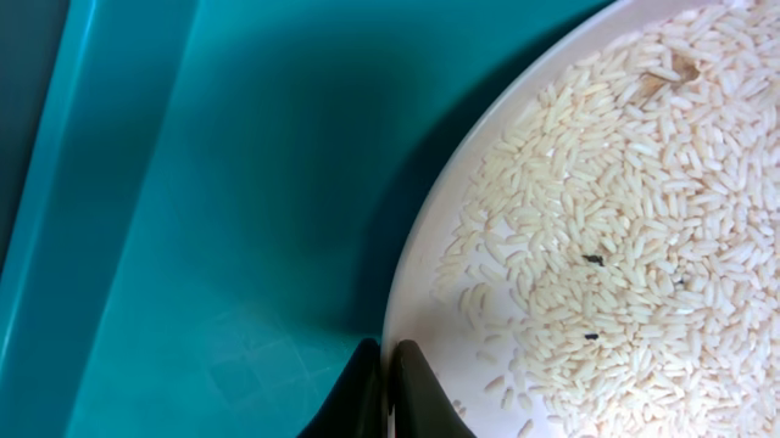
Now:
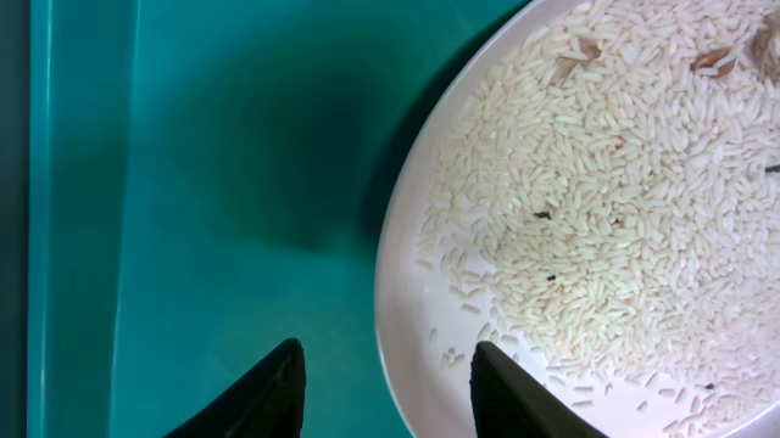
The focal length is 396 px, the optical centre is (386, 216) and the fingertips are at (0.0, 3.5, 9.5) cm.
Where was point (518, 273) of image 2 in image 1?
[551, 323]
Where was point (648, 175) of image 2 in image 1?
[729, 233]
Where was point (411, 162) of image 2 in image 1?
[453, 165]
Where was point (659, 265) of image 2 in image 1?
[725, 343]
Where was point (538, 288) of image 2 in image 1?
[571, 346]
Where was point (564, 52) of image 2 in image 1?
[653, 68]
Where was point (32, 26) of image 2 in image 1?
out of view
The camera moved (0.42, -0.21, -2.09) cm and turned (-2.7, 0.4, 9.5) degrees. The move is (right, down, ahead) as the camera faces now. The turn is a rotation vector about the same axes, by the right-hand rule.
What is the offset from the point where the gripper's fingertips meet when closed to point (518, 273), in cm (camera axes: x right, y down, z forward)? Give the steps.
Match in image 1: (551, 323)
Lens distortion: small
Corrected for the turn = (551, 323) rotated by (2.7, -0.4, -9.5) degrees = (560, 275)
Parallax in x = 560 - 518 = 42 px
Pixels from centre = 560 - 386 = 174 px
Depth = (focal length * move right - pixels from centre * move ahead) / parallax = (396 * 0.42 - 174 * (-2.09)) / 42 = (166.32 - (-363.66)) / 42 = 529.98 / 42 = 12.6 cm
Right of the camera = (x - centre x) * depth / focal length = (518 - 386) * 12.6 / 396 = 4.2 cm
Down from the camera = (y - centre y) * depth / focal length = (273 - 216) * 12.6 / 396 = 1.8 cm
From the fingertips = (right, down, depth) - fingertips = (4.2, 1.8, 12.6) - (0.0, 3.5, 9.5) = (4.2, -1.7, 3.1) cm
If I closed now, would that point be between the fingertips? no
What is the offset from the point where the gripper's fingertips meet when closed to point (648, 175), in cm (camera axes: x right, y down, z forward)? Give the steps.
Match in image 1: (729, 233)
Lens distortion: small
Corrected for the turn = (729, 233) rotated by (2.7, -0.4, -9.5) degrees = (722, 158)
Parallax in x = 722 - 648 = 74 px
Pixels from centre = 722 - 386 = 336 px
Depth = (focal length * move right - pixels from centre * move ahead) / parallax = (396 * 0.42 - 336 * (-2.09)) / 74 = (166.32 - (-702.24)) / 74 = 868.56 / 74 = 11.7 cm
Right of the camera = (x - centre x) * depth / focal length = (648 - 386) * 11.7 / 396 = 7.7 cm
Down from the camera = (y - centre y) * depth / focal length = (175 - 216) * 11.7 / 396 = -1.2 cm
From the fingertips = (right, down, depth) - fingertips = (7.7, -1.2, 11.7) - (0.0, 3.5, 9.5) = (7.7, -4.7, 2.2) cm
If I closed now, would that point be between the fingertips? no
